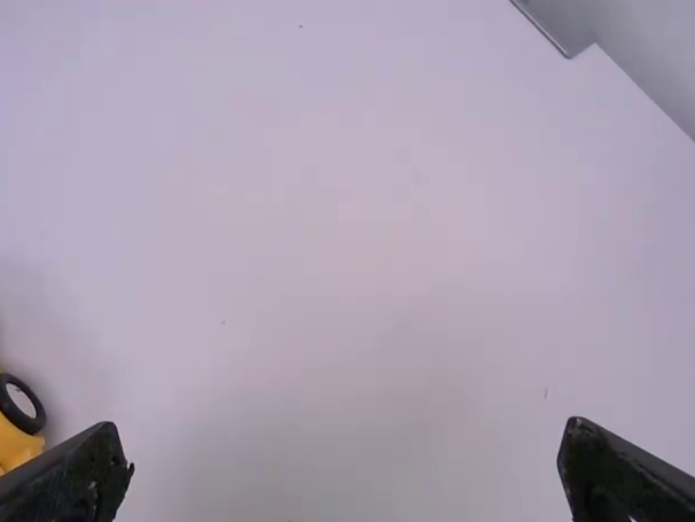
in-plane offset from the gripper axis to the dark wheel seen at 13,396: 12cm to the left, 4cm down
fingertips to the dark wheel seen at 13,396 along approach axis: 6cm
